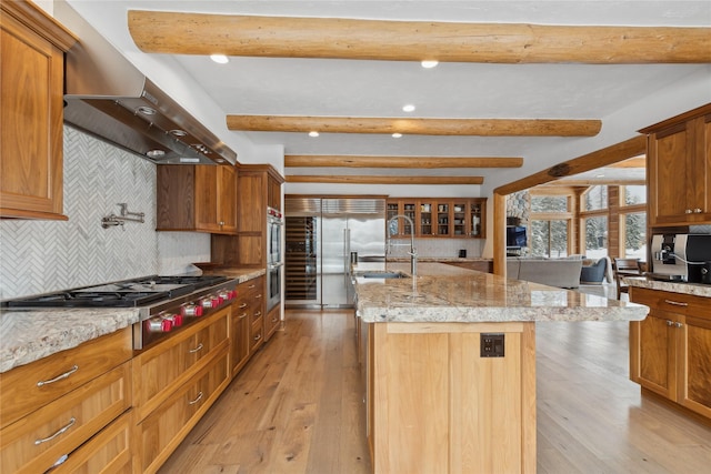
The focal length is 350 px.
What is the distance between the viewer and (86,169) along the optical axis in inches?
84.1

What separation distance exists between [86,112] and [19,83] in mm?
505

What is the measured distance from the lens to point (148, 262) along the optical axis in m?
2.79

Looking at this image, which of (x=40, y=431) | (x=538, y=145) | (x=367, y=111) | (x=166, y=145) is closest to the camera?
(x=40, y=431)

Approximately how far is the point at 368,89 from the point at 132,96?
2091 millimetres

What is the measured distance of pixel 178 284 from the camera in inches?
94.0

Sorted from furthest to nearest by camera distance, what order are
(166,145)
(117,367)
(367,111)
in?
(367,111), (166,145), (117,367)

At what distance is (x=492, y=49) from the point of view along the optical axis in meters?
2.24

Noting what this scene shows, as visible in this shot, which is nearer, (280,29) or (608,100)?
(280,29)

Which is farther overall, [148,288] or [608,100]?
[608,100]

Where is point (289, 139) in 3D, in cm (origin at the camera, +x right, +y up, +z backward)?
(-90, 132, -474)

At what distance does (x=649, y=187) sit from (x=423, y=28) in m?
2.21

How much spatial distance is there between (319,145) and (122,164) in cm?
298

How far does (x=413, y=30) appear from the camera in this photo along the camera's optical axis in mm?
2172

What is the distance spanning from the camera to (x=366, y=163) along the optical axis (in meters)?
5.69

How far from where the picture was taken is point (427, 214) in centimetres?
754

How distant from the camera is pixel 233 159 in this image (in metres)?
2.88

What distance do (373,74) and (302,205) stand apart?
371cm

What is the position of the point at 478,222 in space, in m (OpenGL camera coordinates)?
(2.63, 0.31, -7.51)

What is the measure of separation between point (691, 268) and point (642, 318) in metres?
1.66

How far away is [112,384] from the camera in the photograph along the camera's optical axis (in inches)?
55.3

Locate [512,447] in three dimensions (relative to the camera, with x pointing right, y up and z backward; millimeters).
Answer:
(683, -917, -1521)

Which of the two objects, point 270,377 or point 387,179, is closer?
point 270,377
